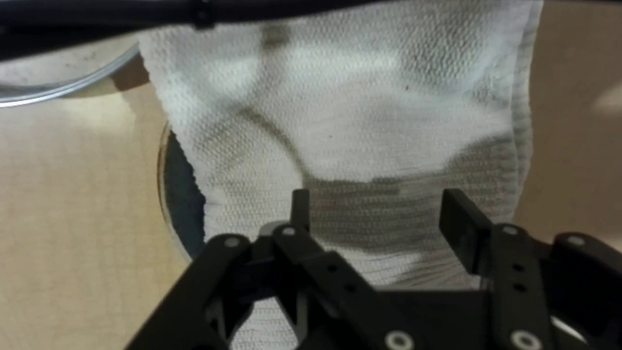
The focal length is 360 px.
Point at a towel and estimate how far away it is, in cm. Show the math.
Location: (354, 121)
Endpoints: (180, 143), (530, 143)
Apparent size = 530 − 180 = 350 px
Actual size ≈ 17.5 cm
Distance = focal length × actual size ÷ apparent size = 360 × 17.5 ÷ 350 = 18.0 cm
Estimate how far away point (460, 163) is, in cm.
18.1
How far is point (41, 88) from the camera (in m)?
0.170
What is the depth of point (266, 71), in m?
0.160
